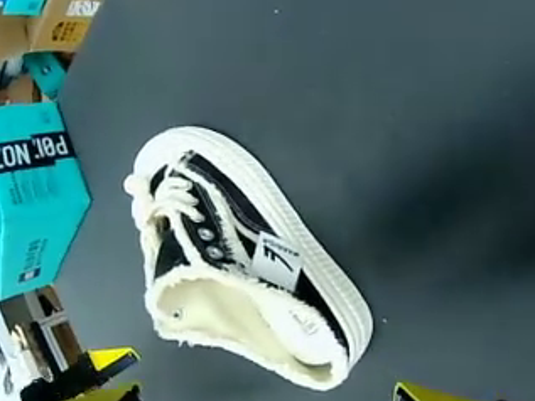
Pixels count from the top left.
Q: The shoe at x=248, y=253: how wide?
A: 5.6 in
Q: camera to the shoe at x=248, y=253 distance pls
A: 9.6 in
